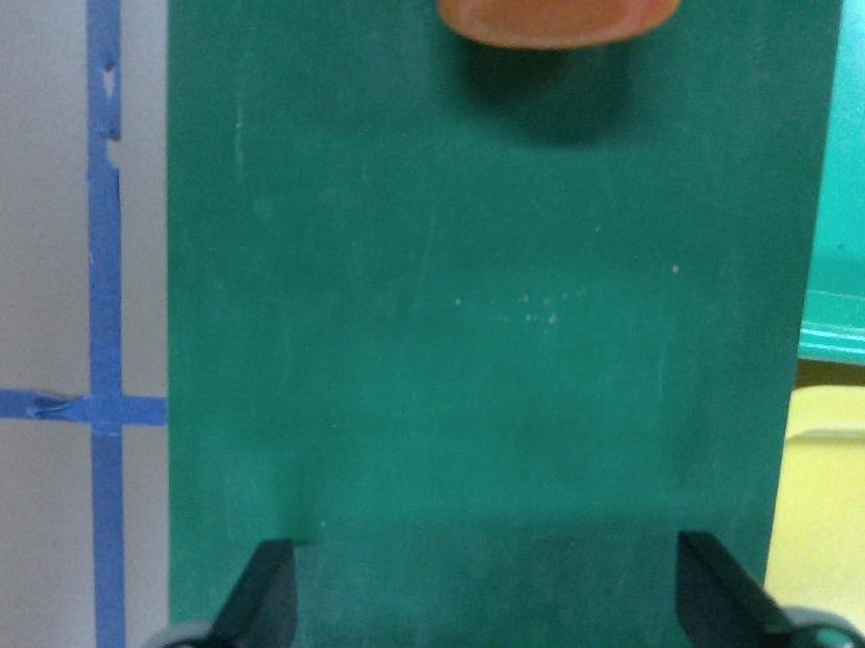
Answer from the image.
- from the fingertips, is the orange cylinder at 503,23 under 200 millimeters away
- yes
